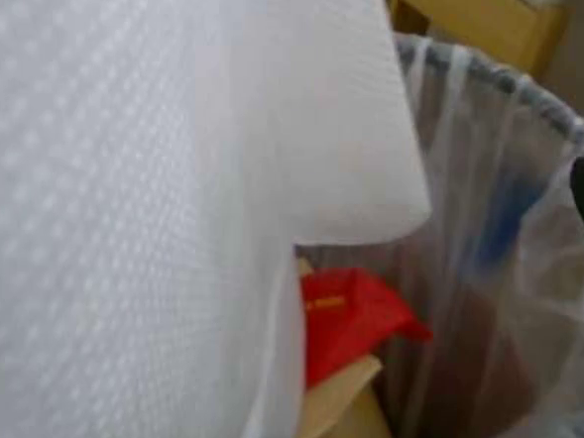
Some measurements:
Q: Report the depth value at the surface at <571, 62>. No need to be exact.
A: 1.29 m
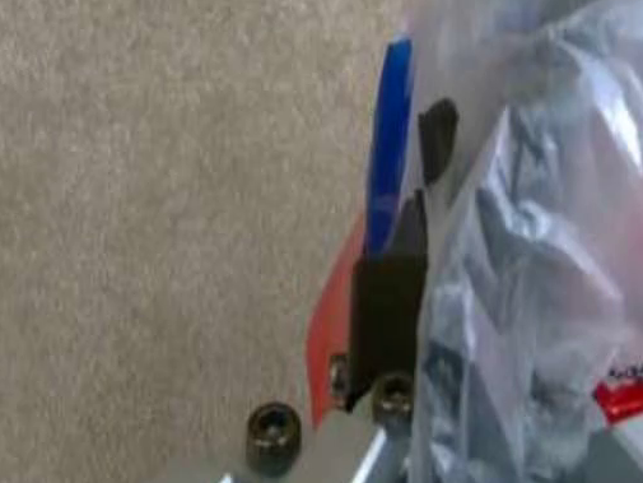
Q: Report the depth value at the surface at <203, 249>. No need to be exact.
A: 0.44 m
